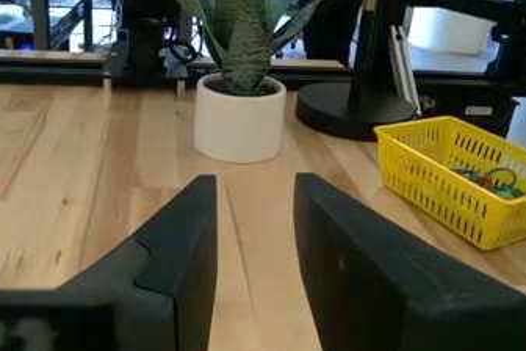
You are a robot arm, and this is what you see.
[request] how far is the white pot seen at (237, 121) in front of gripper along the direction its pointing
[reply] 404 mm
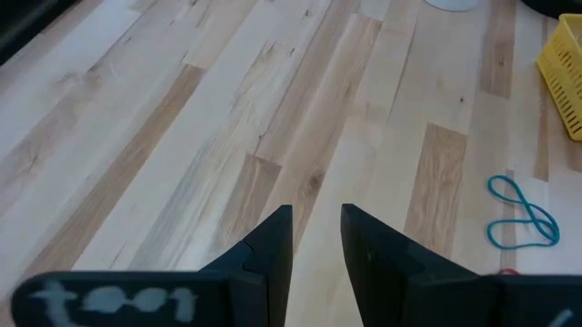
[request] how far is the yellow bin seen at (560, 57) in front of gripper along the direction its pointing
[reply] 271 mm
